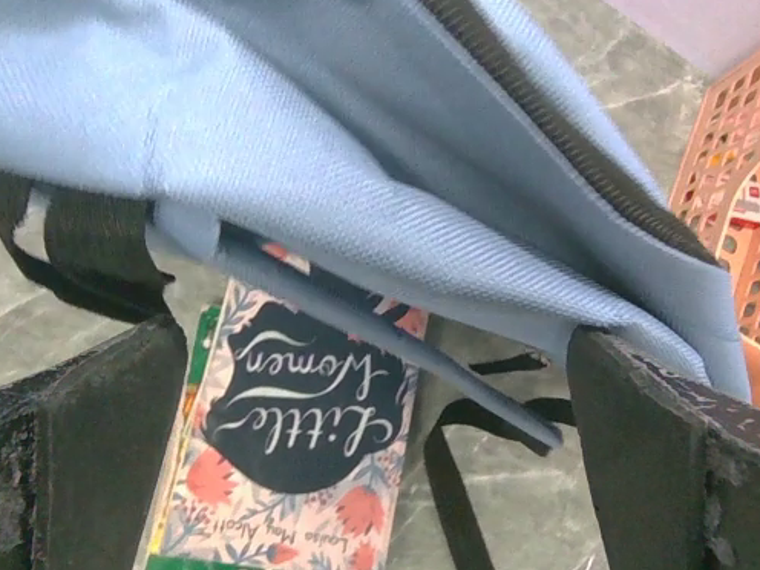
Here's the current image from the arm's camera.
Operator: Which direction, right or left, in the camera's frame, would you tell someone to slide the gripper so it sits level with the black strap at (103, 278) side to side?
Robot: left
Operator: Would the centre of the photo get closer to the black strap at (103, 278) if the black strap at (103, 278) were nudged slightly rightward?
Robot: yes
